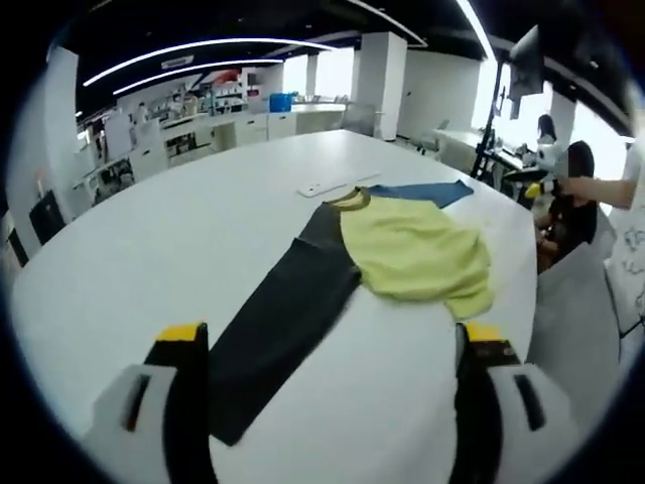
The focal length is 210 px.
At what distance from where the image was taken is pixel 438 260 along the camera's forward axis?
13.08 inches

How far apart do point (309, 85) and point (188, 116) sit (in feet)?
12.021

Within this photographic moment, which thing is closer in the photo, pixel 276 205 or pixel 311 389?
pixel 311 389

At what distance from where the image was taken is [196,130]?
5.548ft

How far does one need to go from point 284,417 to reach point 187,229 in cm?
40.6

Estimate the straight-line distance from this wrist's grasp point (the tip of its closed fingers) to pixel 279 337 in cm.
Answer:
14.7

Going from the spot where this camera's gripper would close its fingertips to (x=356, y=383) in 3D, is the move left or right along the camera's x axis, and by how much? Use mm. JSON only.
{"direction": "right", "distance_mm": 32}

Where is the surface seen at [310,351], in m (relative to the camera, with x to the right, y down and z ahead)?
(-0.024, 0.137, 0.230)

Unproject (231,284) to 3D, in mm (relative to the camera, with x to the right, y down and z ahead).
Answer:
(-152, 72, 295)

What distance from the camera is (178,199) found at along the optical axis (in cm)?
48.9

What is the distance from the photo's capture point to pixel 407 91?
4048mm

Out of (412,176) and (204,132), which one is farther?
(204,132)

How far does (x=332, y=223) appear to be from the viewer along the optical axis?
42.6 centimetres

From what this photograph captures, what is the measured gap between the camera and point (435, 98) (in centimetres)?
370.7

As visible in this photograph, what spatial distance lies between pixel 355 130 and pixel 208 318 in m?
3.051

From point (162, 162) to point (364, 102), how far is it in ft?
13.239

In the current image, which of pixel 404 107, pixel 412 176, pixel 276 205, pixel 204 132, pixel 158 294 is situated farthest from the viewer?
pixel 404 107

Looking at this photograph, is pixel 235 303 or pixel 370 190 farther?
pixel 370 190

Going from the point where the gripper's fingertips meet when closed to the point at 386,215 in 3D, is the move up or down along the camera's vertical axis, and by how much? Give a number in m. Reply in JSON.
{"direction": "up", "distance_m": 0.101}

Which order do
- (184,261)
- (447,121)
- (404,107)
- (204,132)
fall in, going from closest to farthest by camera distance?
(184,261) → (447,121) → (204,132) → (404,107)

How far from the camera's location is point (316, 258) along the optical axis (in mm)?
349

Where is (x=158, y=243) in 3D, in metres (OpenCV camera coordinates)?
(-0.369, 0.013, 0.346)

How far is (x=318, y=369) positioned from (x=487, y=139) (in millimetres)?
1211

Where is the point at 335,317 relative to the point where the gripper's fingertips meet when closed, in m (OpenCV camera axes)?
(0.009, 0.056, 0.147)

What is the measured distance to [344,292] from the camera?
0.298m

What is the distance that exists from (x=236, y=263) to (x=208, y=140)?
186.66 inches

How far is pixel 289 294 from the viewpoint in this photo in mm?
290
